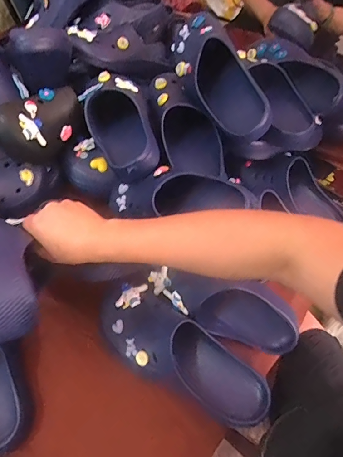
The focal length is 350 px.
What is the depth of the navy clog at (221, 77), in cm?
61.6
